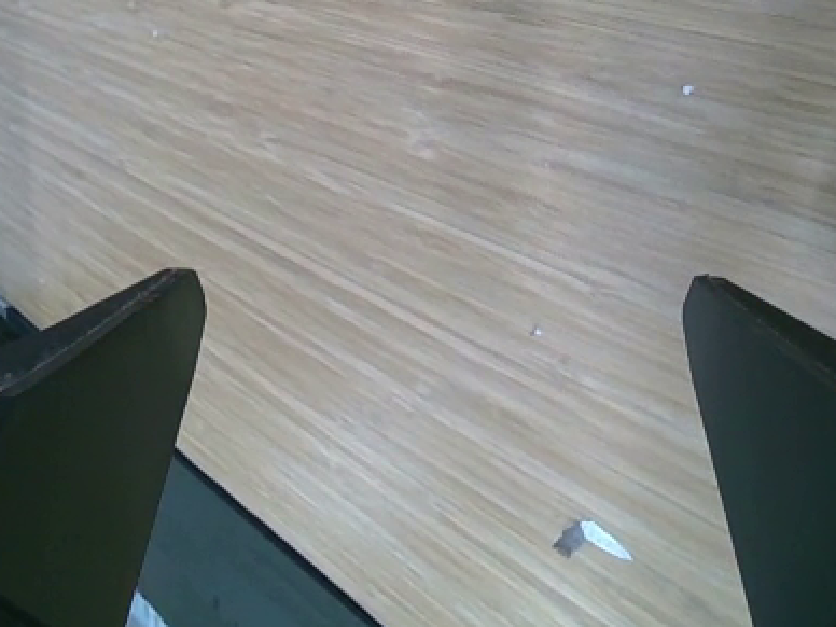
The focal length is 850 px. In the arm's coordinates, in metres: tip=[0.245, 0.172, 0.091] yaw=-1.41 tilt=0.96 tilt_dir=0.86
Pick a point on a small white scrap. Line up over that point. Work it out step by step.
Small white scrap: pixel (595, 535)
Spot straight below the gripper: (658, 217)
Error right in the picture ≈ -0.016 m
Error up in the picture ≈ -0.096 m
Picture right, in the arm's axes = (cos(yaw), sin(yaw)) = (cos(-1.41), sin(-1.41)) = (0.160, -0.987)
Picture up, in the arm's axes = (-sin(yaw), cos(yaw)) = (0.987, 0.160)
Move = error right × picture right + error up × picture up = -0.016 × (0.160, -0.987) + (-0.096) × (0.987, 0.160) = (-0.097, 0.000) m
Goal = tip + move = (0.245, 0.172) + (-0.097, 0.000) = (0.148, 0.172) m
Length of the move = √((-0.097)² + 0.000²) = 0.097 m
Lined up before moving (within 0.02 m)? 0.097 ≥ 0.02, so no
